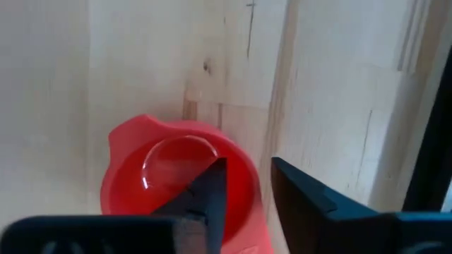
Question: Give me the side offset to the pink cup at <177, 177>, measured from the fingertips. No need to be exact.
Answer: 0.04 meters to the left

